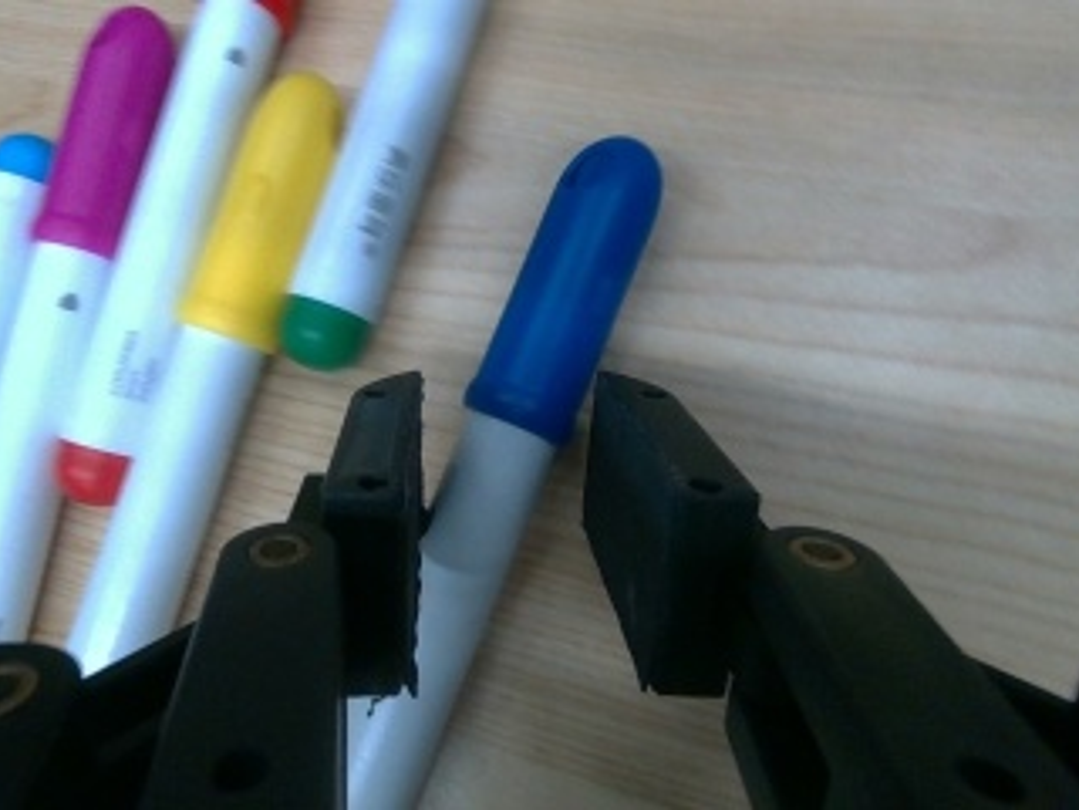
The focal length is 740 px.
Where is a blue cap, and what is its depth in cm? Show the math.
Location: (591, 237)
Opposite edges: (515, 423), (635, 140)
Span in pixels = sqrt((635 - 515)^2 + (423 - 140)^2) = 307 px
Physical span ≈ 4.6 cm
Depth = focal length * physical span / span in pixels = 740 * 4.6 / 307 = 11.1 cm
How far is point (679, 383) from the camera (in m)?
0.116
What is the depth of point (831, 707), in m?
0.053
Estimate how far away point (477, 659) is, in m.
0.116
